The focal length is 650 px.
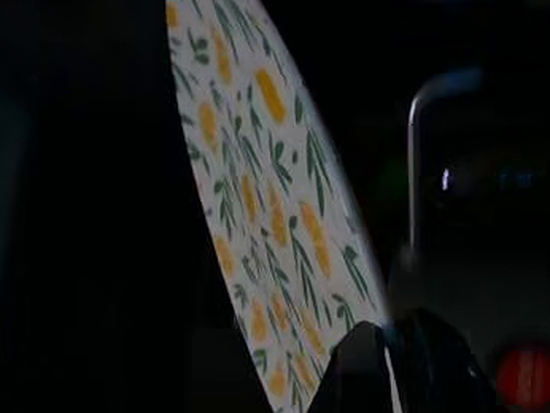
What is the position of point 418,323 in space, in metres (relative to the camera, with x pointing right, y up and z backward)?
(0.022, -0.018, -0.096)

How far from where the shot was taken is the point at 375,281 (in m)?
0.11

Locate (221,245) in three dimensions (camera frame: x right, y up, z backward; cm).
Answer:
(-1.9, -1.4, -23.9)

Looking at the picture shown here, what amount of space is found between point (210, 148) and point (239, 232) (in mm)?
30

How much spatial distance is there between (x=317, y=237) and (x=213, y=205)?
92mm

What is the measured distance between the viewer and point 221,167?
0.22 metres

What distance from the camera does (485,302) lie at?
1.182 ft

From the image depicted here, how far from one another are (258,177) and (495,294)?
9.00 inches

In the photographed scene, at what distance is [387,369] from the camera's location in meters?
0.09

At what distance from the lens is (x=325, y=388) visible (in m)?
0.09

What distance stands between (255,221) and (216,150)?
3.1cm

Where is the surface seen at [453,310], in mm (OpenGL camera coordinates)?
(104, -60, -364)

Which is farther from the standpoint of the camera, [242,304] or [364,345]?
[242,304]

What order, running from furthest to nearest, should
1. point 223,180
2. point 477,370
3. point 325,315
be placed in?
point 223,180, point 325,315, point 477,370

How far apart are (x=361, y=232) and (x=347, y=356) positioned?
0.03 meters

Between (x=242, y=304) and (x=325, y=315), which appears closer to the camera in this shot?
(x=325, y=315)

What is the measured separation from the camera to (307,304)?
0.17 metres

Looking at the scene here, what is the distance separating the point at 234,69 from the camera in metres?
0.18

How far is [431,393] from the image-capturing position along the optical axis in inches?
3.16

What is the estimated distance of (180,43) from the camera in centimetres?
22.3

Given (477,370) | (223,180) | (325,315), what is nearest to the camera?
(477,370)

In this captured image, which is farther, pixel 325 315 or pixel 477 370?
pixel 325 315
